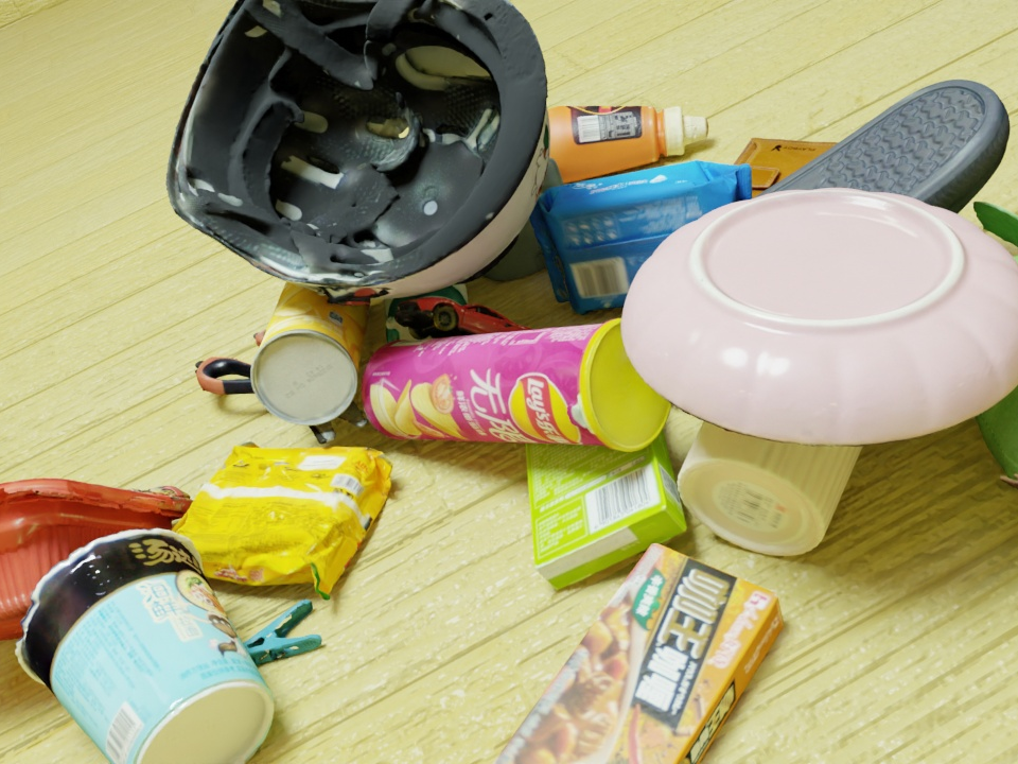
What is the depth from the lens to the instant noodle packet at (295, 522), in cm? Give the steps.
Opposite edges: (176, 520), (374, 520)
Real span across the line of sight: about 12.8 cm
Span in the image = 374 - 176 = 198 px
Focal length: about 970 px
Depth = focal length * real span / span in the image = 970 * 12.8 / 198 = 62.7 cm
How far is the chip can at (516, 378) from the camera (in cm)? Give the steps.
Opposite edges: (365, 415), (647, 385)
Real span across the line of sight: about 17.2 cm
Span in the image = sqrt((647 - 365)^2 + (415 - 385)^2) = 284 px
Depth = focal length * real span / span in the image = 970 * 17.2 / 284 = 58.7 cm
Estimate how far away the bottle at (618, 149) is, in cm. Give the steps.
Opposite edges: (548, 137), (707, 137)
Real span across the line of sight: about 13.8 cm
Span in the image = 707 - 548 = 159 px
Depth = focal length * real span / span in the image = 970 * 13.8 / 159 = 84.2 cm
